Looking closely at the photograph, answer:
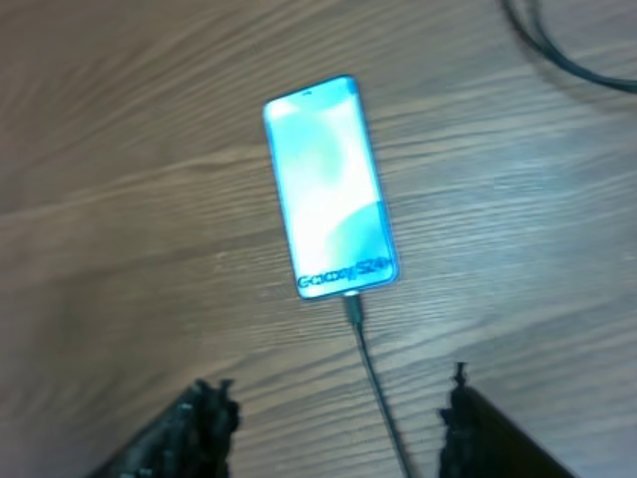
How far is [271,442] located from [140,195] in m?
0.228

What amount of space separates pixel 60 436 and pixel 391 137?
1.211 ft

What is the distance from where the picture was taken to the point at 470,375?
0.323 metres

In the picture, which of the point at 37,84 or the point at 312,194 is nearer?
the point at 312,194

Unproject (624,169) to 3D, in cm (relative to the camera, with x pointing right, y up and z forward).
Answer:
(19.7, 4.5, 30.5)

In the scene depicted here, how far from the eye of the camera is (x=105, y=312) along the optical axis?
42.7cm

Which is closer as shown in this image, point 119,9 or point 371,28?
point 371,28

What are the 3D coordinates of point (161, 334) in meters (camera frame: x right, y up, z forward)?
(-0.125, -0.076, 0.406)

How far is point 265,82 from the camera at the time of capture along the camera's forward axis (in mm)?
400

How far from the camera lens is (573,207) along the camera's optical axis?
1.026ft

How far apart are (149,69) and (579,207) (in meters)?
0.368

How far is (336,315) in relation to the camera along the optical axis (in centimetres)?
35.8

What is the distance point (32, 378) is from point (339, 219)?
310 mm

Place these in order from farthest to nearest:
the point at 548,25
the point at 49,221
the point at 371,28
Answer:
the point at 49,221 > the point at 371,28 > the point at 548,25

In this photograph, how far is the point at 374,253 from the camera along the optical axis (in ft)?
1.142

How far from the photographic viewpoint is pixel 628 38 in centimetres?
31.2

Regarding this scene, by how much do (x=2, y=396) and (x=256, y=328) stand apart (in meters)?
0.257

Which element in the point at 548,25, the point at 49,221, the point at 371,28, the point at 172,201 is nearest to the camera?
the point at 548,25

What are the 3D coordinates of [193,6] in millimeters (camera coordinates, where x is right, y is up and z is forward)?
(-109, 203, 433)

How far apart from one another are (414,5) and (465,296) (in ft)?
0.719

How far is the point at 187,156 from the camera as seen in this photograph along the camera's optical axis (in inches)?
16.40

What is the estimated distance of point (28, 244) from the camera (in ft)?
1.521
